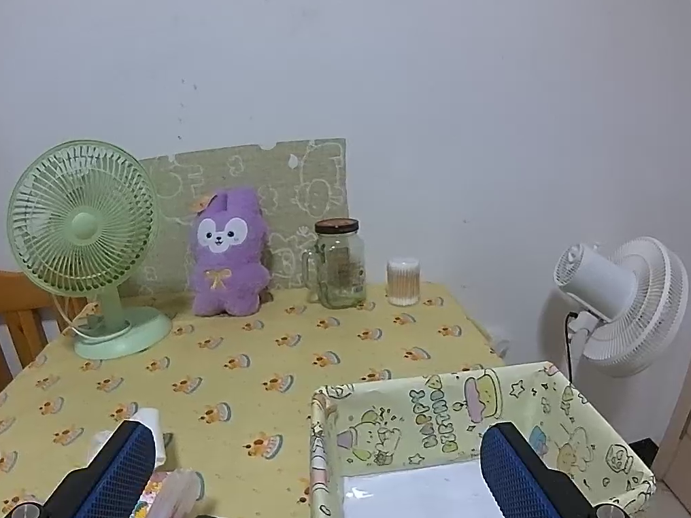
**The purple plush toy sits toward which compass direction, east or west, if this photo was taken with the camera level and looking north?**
West

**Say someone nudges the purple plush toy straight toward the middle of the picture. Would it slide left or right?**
Right

